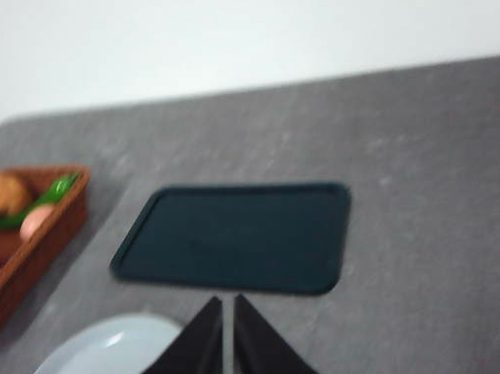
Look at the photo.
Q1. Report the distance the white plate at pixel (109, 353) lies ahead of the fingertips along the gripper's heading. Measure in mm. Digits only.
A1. 251

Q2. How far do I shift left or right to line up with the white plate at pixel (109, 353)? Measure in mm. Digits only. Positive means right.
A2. -114

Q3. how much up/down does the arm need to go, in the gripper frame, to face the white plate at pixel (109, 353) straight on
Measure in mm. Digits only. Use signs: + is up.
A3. -224

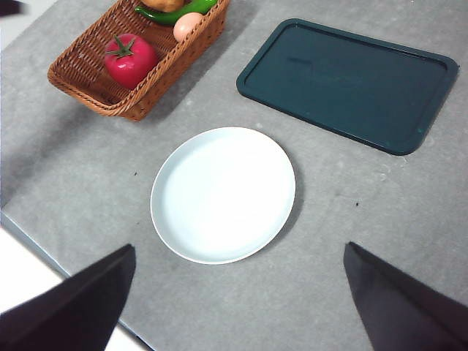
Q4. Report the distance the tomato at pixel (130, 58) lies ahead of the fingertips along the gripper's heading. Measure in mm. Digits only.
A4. 399

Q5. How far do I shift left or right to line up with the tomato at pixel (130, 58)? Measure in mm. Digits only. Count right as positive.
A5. -156

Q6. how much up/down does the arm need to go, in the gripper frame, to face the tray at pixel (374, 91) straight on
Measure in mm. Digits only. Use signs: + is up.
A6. +16

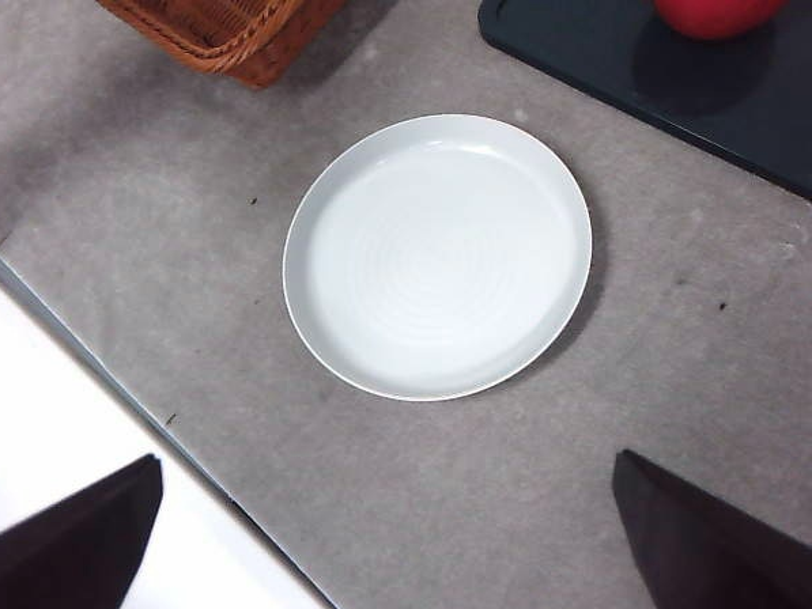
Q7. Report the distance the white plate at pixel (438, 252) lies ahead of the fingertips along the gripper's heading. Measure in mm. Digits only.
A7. 262

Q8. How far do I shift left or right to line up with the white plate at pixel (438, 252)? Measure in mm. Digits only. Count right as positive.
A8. +31

